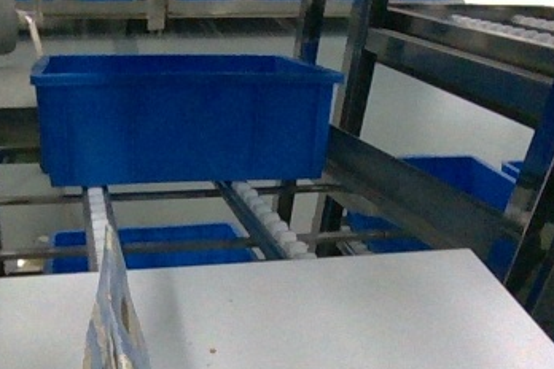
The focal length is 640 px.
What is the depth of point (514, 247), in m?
0.659
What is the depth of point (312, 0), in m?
1.191
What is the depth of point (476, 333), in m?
0.529
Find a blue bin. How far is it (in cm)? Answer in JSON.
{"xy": [131, 140], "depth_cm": 96.8}
